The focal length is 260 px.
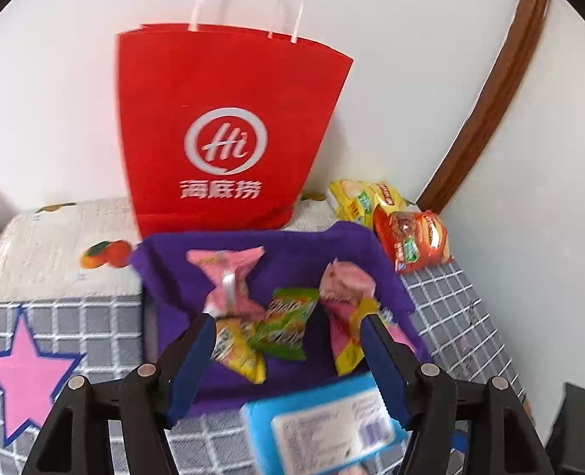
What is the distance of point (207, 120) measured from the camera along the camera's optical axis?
8.86 inches

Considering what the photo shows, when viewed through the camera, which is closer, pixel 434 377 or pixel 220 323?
pixel 434 377

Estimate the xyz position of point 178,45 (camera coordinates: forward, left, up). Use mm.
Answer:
(158, 93, 162)

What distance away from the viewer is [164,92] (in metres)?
0.187

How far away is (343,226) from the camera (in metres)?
0.412

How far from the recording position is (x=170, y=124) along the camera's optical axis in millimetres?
215

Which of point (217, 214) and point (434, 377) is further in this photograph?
point (217, 214)

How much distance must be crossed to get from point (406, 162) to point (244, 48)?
490 millimetres

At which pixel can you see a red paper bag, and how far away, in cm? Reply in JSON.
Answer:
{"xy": [225, 126], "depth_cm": 23.7}

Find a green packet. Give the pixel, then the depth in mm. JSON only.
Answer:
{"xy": [288, 317], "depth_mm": 263}

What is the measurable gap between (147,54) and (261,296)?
0.959 ft

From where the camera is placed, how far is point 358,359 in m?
0.251

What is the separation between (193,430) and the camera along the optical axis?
19.2cm

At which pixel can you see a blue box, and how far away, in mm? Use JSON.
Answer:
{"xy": [318, 427], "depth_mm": 181}

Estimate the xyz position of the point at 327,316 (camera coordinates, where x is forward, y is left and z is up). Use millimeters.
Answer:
(322, -46, -101)

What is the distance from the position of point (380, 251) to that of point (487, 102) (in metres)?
0.492

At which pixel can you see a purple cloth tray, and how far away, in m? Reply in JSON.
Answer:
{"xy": [250, 240], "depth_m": 0.339}

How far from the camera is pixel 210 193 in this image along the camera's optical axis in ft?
0.992

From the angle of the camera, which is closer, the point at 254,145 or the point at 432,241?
the point at 254,145

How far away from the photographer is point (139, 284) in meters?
0.280

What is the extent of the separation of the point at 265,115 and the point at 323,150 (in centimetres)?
23.3
